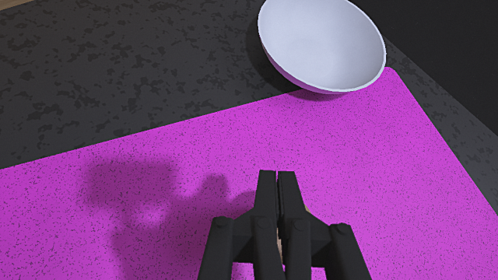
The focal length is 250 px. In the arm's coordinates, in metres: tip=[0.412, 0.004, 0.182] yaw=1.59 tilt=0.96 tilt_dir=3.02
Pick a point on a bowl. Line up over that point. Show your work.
Bowl: at (322, 44)
Going straight down, the gripper lands at: (238, 214)
Offset right in the picture ≈ 0.098 m
Offset up in the picture ≈ 0.231 m
Picture right, in the arm's axes = (cos(yaw), sin(yaw)) = (cos(1.59), sin(1.59)) = (-0.019, 1.000)
Picture up, in the arm's axes = (-sin(yaw), cos(yaw)) = (-1.000, -0.019)
Move = offset right × picture right + offset up × picture up = 0.098 × (-0.019, 1.000) + 0.231 × (-1.000, -0.019) = (-0.233, 0.094) m
Goal = tip + move = (0.412, 0.004) + (-0.233, 0.094) = (0.179, 0.098) m
Distance to move = √((-0.233)² + 0.094²) = 0.251 m
Already lined up (within 0.02 m)? 0.251 ≥ 0.02, so no
